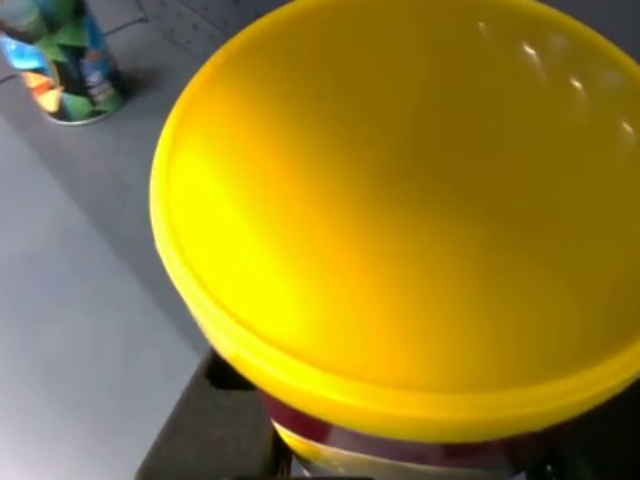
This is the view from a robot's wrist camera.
camera depth of the spot at pixel 53,463 = 0.256 m
camera depth of the spot at pixel 16,413 = 0.273 m
camera-to-spot at pixel 182,47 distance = 0.455 m
closer: the spot at pixel 49,437 or the spot at pixel 53,293 = The spot at pixel 49,437
the spot at pixel 93,455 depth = 0.257 m
Distance (the spot at pixel 49,437, the spot at pixel 16,413) = 0.025 m
